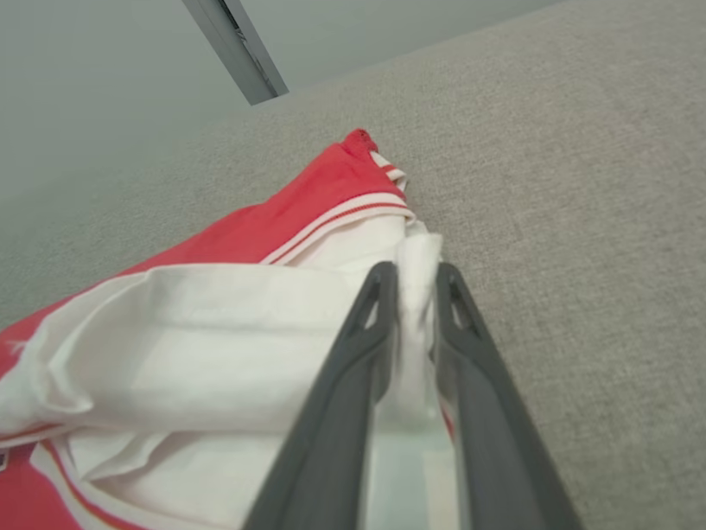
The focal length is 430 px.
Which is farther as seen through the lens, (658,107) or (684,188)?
(658,107)

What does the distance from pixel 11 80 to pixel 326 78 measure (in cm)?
42.9

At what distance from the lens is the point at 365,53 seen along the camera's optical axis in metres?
0.581

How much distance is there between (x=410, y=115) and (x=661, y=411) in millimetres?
192

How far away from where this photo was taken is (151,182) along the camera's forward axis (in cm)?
30.5

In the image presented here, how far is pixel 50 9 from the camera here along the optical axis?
55.9 centimetres

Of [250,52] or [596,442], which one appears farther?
[250,52]

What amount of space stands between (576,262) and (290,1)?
0.544 m

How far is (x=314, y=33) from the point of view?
0.567 m

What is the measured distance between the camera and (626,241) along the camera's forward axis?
0.445 feet

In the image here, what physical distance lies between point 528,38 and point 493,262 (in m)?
0.191

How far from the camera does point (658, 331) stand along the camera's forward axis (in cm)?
11.4

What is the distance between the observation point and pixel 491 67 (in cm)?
24.6

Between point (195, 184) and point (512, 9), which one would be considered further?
point (512, 9)

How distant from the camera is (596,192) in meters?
0.153

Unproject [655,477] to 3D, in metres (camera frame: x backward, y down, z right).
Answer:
(-0.096, 0.054, 0.075)

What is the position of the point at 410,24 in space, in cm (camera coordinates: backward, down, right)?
(-54.8, -32.0, 7.6)
